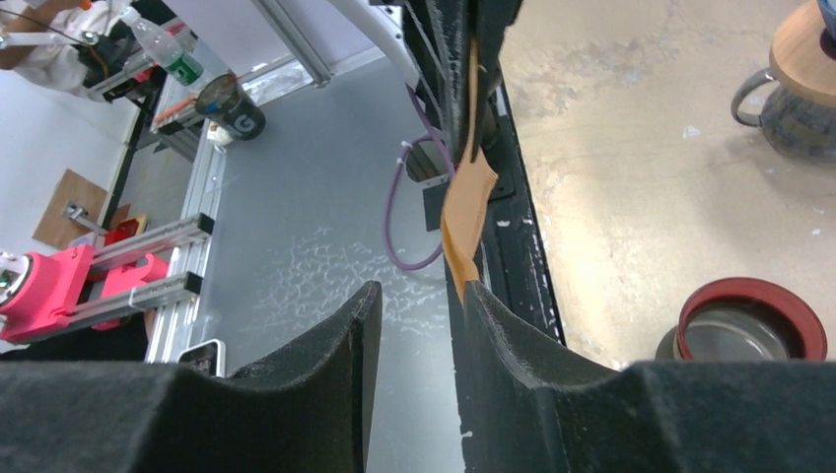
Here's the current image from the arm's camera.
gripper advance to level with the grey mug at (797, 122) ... 23.9cm
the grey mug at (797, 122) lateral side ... Right
